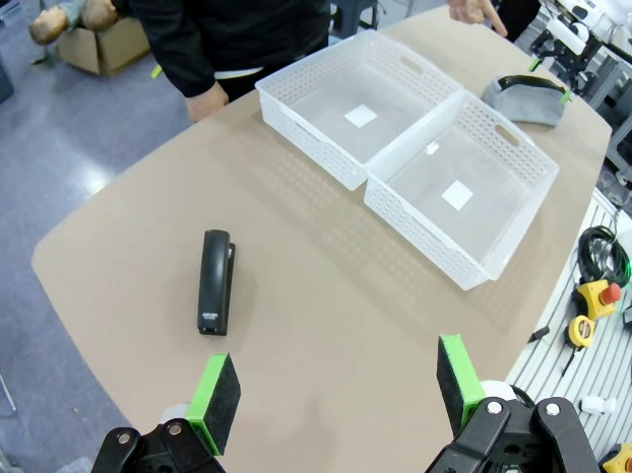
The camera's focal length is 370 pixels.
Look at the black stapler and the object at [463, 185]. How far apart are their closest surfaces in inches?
7.2 inches.
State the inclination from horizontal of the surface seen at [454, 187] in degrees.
0°.
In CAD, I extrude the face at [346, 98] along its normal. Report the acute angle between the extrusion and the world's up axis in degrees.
1°.
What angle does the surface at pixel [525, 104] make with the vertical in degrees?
10°.
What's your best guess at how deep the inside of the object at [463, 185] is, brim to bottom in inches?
2.8 inches.
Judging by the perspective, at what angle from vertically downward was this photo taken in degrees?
28°.
